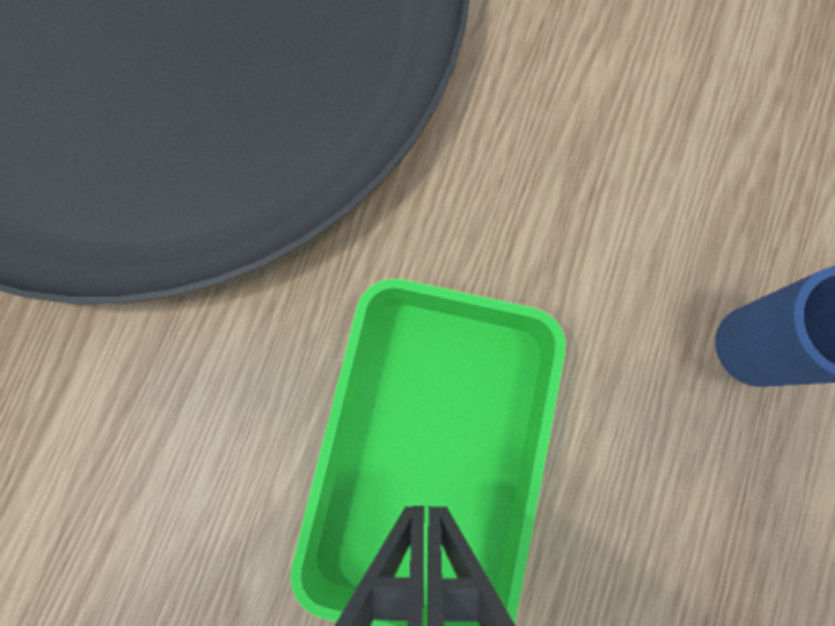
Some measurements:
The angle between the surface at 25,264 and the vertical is 65°.
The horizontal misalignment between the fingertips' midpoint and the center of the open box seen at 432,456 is 1.2 cm.
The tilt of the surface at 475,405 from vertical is 90°.
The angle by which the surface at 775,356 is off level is 88°.
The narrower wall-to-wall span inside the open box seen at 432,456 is 5.8 cm.
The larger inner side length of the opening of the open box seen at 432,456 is 9.3 cm.
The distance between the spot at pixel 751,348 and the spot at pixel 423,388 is 10.2 cm.
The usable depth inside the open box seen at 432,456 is 2.4 cm.
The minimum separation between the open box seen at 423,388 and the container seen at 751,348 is 5.6 cm.
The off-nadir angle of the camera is 11°.
